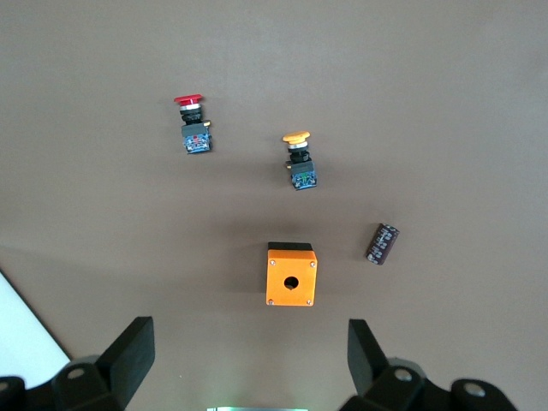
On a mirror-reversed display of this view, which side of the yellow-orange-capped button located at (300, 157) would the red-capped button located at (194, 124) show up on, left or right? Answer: Right.
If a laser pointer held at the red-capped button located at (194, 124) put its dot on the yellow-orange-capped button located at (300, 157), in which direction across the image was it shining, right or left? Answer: Right.
